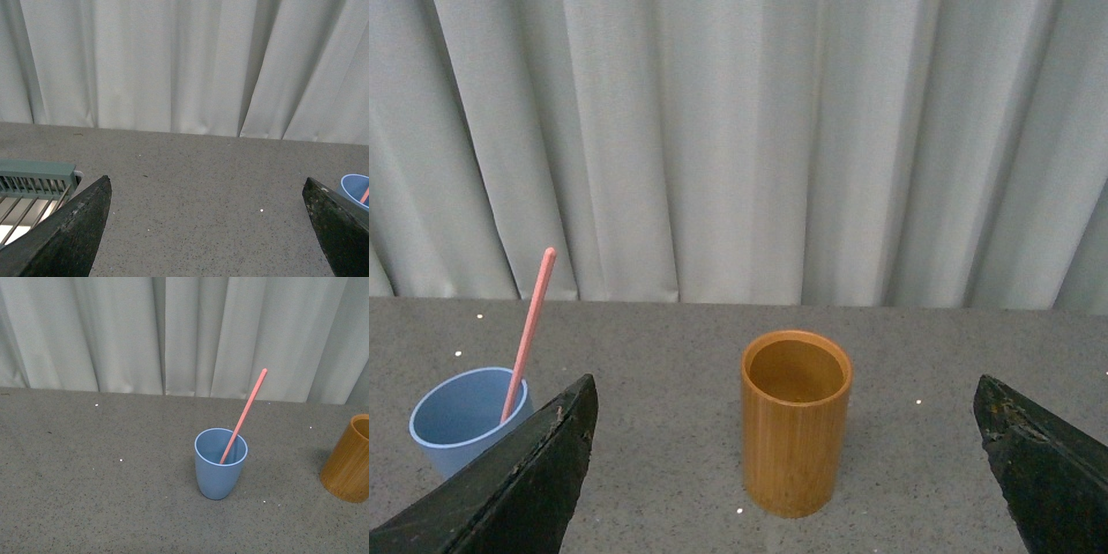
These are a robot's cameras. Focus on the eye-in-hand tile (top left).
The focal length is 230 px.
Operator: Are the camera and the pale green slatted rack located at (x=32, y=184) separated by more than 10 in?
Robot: yes
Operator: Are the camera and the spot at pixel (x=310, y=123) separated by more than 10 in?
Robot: yes
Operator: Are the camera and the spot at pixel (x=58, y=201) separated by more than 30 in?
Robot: no
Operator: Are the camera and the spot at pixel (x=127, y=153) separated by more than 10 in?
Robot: yes
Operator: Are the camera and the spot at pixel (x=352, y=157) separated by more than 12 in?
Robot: yes
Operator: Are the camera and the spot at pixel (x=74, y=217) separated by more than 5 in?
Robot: no
